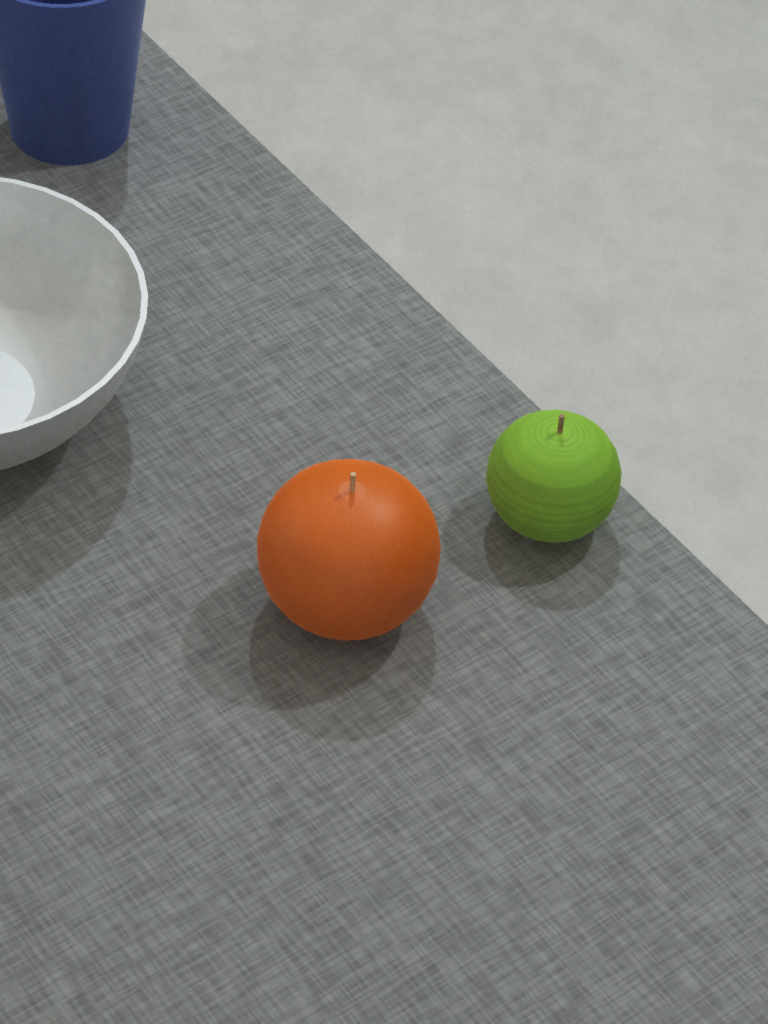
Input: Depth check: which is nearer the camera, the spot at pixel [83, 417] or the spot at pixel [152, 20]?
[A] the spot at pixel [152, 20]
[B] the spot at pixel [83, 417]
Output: [B]
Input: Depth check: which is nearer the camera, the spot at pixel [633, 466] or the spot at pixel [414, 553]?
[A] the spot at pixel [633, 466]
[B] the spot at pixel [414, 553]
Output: [B]
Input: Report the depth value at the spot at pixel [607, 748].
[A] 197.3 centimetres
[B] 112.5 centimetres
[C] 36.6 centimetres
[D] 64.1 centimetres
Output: [B]
